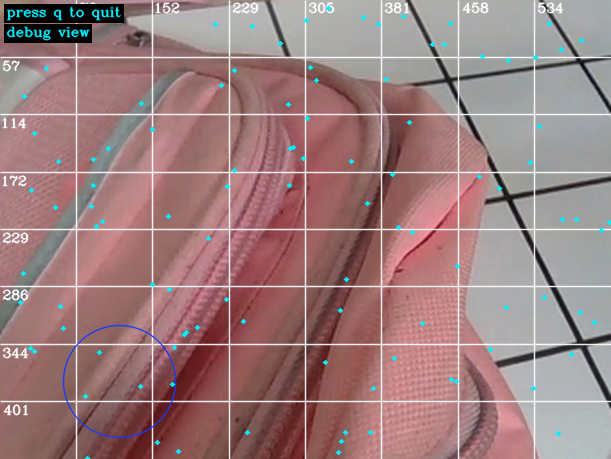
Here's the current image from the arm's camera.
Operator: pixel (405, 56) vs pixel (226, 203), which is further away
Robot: pixel (405, 56)
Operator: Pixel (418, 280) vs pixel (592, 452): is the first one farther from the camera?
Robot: no
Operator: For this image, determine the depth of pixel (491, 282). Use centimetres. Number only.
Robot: 39.1
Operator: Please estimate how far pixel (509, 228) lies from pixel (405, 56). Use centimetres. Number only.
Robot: 14.9
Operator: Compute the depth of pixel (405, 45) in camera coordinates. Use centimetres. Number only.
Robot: 49.7
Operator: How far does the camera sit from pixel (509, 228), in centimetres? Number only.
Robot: 41.3
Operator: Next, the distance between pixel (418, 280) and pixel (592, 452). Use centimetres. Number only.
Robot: 27.5
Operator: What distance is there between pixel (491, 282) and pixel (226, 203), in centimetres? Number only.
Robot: 26.6
